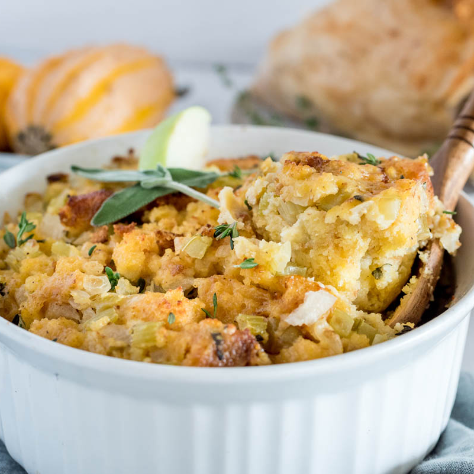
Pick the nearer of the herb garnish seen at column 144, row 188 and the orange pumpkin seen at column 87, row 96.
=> The herb garnish.
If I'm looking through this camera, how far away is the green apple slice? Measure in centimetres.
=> Roughly 41.5 centimeters.
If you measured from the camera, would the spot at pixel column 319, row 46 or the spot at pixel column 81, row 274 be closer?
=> The spot at pixel column 81, row 274.
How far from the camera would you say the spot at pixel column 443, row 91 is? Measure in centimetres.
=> Roughly 55.7 centimeters.
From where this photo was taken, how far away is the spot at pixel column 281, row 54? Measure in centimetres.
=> Roughly 62.5 centimeters.
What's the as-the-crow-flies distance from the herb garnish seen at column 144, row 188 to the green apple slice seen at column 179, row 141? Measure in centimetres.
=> Roughly 3.3 centimeters.
